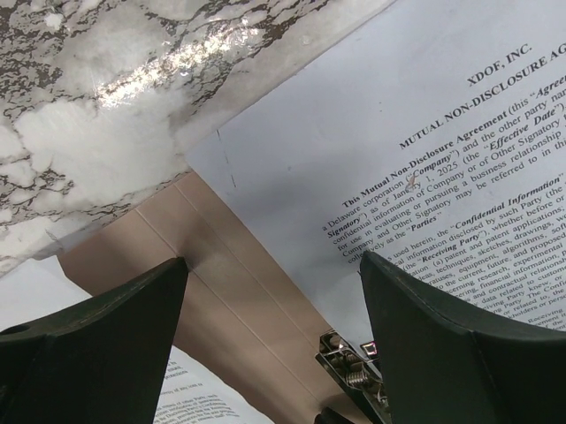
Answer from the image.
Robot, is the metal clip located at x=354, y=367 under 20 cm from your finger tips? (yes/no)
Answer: yes
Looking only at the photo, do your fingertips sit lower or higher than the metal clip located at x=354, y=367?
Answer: higher
